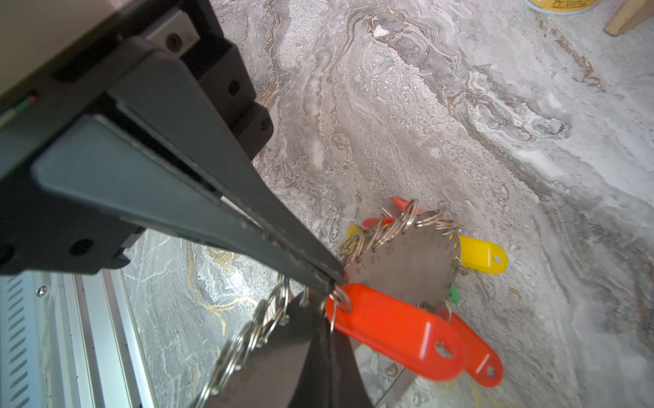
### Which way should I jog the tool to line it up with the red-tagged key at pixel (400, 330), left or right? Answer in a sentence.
The red-tagged key at pixel (400, 330) lies to the gripper's right.

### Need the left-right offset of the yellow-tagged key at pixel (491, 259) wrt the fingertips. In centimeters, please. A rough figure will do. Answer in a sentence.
The TCP must translate sideways to align with the yellow-tagged key at pixel (491, 259), by 11 cm to the right.

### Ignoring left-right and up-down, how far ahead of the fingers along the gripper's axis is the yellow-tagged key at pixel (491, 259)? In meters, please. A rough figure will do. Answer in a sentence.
In the pointing direction, the distance still to close between the jaws and the yellow-tagged key at pixel (491, 259) is 0.05 m.

